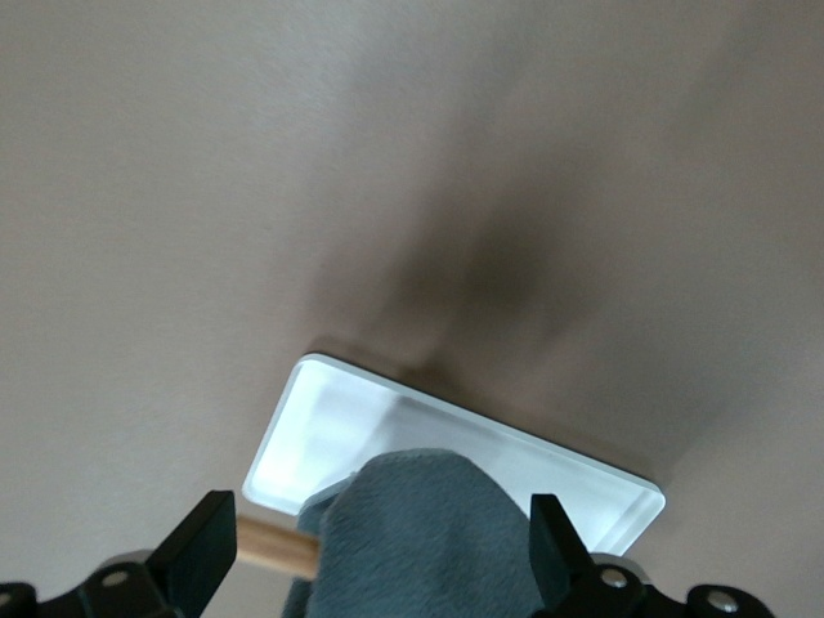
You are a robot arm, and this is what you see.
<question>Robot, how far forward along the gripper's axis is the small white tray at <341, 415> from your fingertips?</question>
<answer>4.7 in</answer>
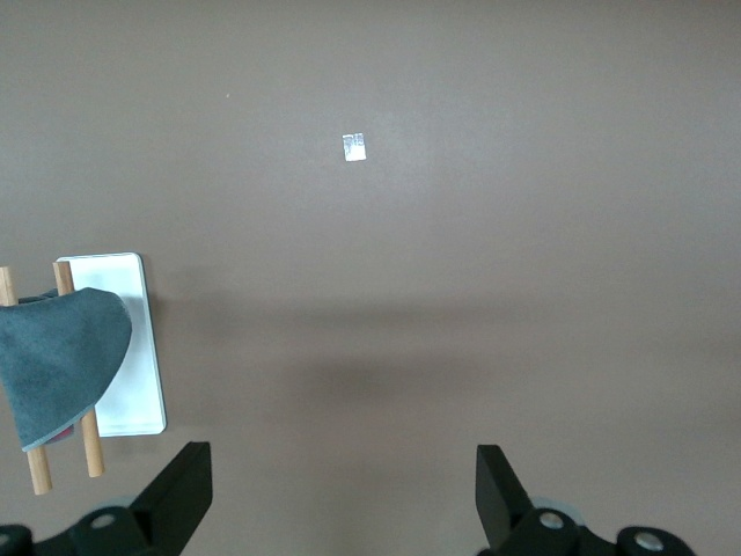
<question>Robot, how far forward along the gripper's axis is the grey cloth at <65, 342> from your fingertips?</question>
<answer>11.2 in</answer>
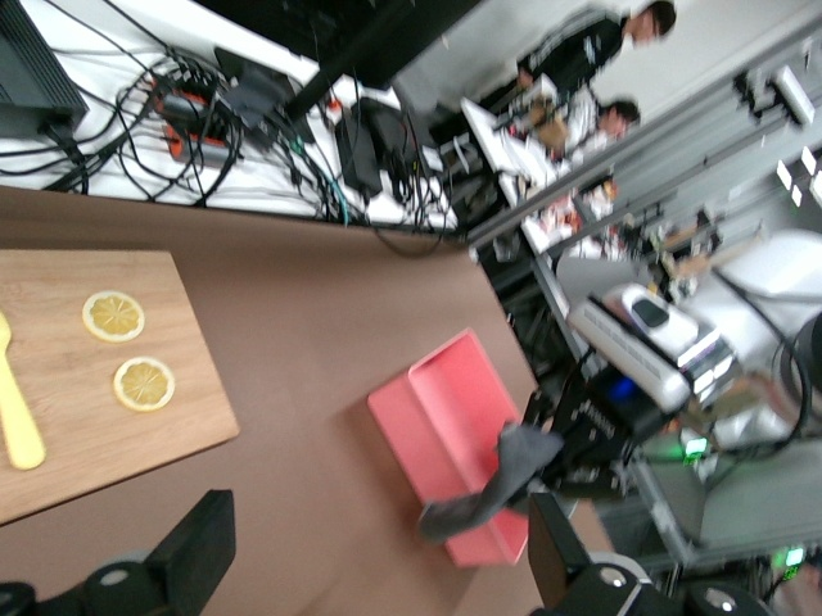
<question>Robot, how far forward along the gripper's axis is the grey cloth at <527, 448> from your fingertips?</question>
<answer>9.5 in</answer>
